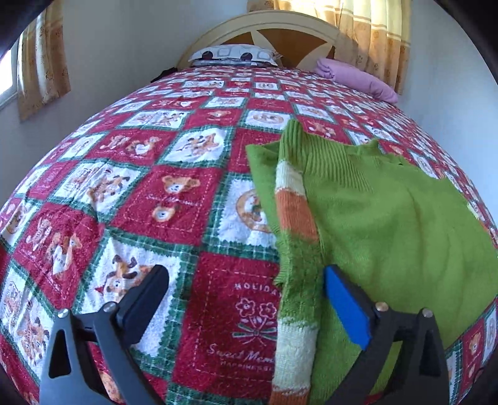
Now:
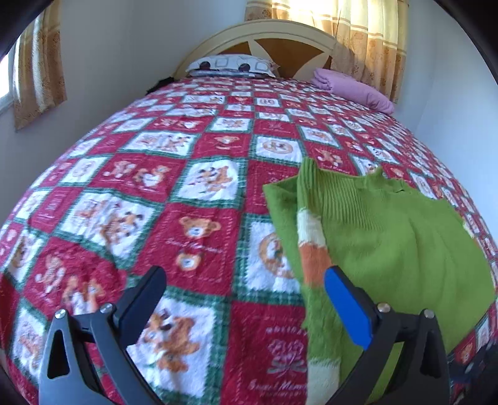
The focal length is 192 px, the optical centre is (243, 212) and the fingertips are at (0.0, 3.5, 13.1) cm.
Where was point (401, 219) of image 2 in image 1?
[398, 187]
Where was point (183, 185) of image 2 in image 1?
[170, 151]
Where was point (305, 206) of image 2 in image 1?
[285, 158]
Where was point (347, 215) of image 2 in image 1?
[334, 174]
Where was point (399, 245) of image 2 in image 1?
[393, 208]
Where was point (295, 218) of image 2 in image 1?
[275, 172]
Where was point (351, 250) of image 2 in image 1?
[335, 204]
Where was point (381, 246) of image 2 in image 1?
[372, 206]
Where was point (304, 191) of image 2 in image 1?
[286, 147]
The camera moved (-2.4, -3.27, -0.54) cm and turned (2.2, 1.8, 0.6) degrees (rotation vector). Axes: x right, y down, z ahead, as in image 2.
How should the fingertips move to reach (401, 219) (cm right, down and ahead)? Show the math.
In image 1: (398, 187)
Lens distortion: too large to triangulate
Depth by eye ≈ 18.3 cm
Right of the camera ≈ 20.4 cm
Down from the camera ≈ 0.8 cm
Offset = (right, down, depth) − fingertips = (20.4, 0.8, 18.3) − (0.0, 3.5, 13.1) = (20.4, -2.7, 5.2) cm
Would the fingertips close on that exact spot? no
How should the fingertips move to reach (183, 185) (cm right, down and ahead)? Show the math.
In image 1: (170, 151)
Lens distortion: too large to triangulate
Depth by eye ≈ 21.2 cm
Right of the camera ≈ -6.9 cm
Down from the camera ≈ -3.1 cm
Offset = (right, down, depth) − fingertips = (-6.9, -3.1, 21.2) − (0.0, 3.5, 13.1) = (-6.9, -6.6, 8.1) cm
Would the fingertips close on that exact spot? no
